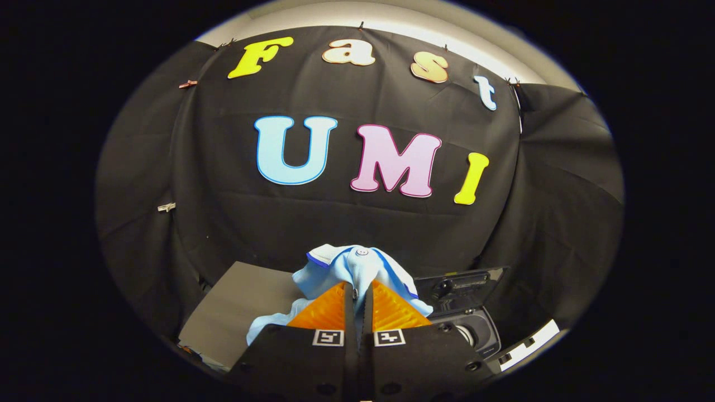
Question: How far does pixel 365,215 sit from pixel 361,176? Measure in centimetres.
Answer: The distance is about 18.8 cm.

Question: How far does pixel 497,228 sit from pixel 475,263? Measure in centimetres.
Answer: The distance is about 29.4 cm.

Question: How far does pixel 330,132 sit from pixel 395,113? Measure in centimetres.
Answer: The distance is about 27.7 cm.

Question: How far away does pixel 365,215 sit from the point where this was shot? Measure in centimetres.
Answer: Depth: 76.6 cm.

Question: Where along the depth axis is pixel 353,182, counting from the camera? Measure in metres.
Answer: It's 0.715 m away.

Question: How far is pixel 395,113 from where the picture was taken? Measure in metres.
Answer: The depth is 0.637 m.

